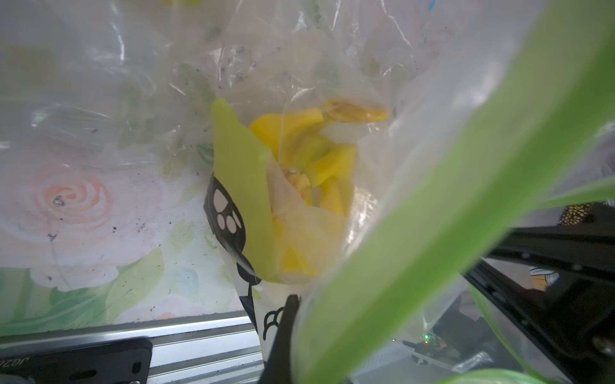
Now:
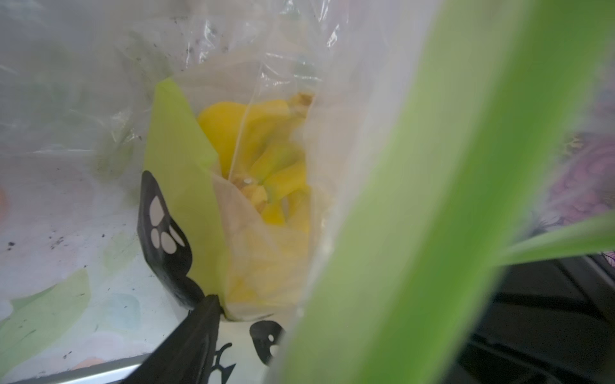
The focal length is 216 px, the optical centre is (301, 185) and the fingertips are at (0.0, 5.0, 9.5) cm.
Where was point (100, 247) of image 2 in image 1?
[168, 231]
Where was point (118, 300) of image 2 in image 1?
[182, 272]
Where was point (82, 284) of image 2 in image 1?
[158, 258]
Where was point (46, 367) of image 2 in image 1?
[140, 316]
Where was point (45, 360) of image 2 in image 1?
[138, 310]
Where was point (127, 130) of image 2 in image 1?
[178, 141]
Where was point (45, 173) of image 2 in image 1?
[131, 177]
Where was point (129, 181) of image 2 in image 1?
[185, 181]
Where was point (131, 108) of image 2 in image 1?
[182, 124]
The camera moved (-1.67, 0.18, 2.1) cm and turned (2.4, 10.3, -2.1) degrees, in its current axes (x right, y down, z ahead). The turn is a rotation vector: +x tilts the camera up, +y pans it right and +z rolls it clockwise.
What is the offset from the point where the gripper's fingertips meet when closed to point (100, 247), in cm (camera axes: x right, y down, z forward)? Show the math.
In image 1: (168, 231)
Lens distortion: small
Corrected for the turn = (168, 231) rotated by (-2.4, -10.3, 2.1) degrees = (103, 242)
Parallax in y = 242 - 247 = -5 px, too small to triangulate
Depth by eye: about 14.1 cm
Right of the camera: about -13.1 cm
Down from the camera: about 3.8 cm
From the fingertips = (right, down, depth) - fingertips = (-13.1, 3.8, 14.1) - (0.0, 5.0, 9.5) = (-13.1, -1.2, 4.6) cm
Is that point where the fingertips would close? no
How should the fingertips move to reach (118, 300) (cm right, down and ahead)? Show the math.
In image 1: (182, 272)
Lens distortion: small, but non-square pixels can throw off triangulation
Depth by eye: about 15.0 cm
Right of the camera: about -12.7 cm
Down from the camera: about 7.5 cm
From the fingertips = (right, down, depth) - fingertips = (-12.7, 7.5, 15.0) - (0.0, 5.0, 9.5) = (-12.7, 2.5, 5.5) cm
Is that point where the fingertips would close? no
